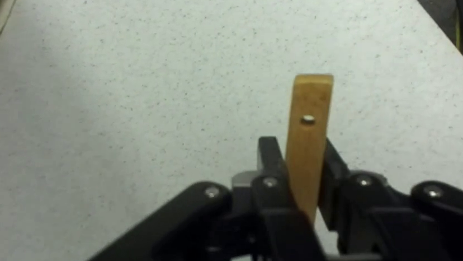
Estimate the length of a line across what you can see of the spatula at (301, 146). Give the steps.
Real size: about 1.3 cm
Edges: (285, 145), (325, 149)
Size in the image = sqrt((325 - 285)^2 + (149 - 145)^2) = 40 px
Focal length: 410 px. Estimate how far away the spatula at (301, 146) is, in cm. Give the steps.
Distance from the camera = focal length * real size / size in the image = 410 * 1.3 / 40 = 13.3 cm
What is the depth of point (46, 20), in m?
0.379
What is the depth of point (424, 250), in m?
0.090
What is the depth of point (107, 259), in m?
0.094
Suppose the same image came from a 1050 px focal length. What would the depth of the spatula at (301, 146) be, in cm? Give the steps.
Distance from the camera = focal length * real size / size in the image = 1050 * 1.3 / 40 = 34.1 cm
